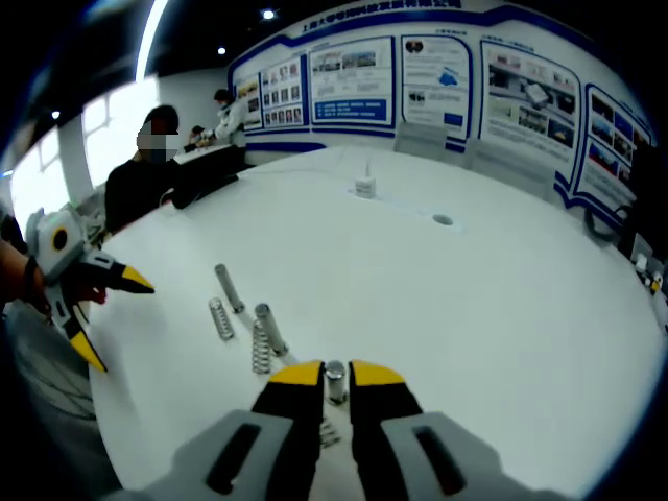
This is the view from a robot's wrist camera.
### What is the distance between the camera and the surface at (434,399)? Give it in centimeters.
13.6 cm

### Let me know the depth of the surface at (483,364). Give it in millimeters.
152 mm

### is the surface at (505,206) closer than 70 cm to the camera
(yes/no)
yes

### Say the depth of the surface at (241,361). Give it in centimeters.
16.8 cm

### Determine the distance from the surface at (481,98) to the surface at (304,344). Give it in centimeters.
213.0 cm

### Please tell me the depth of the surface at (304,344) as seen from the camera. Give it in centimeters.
18.5 cm

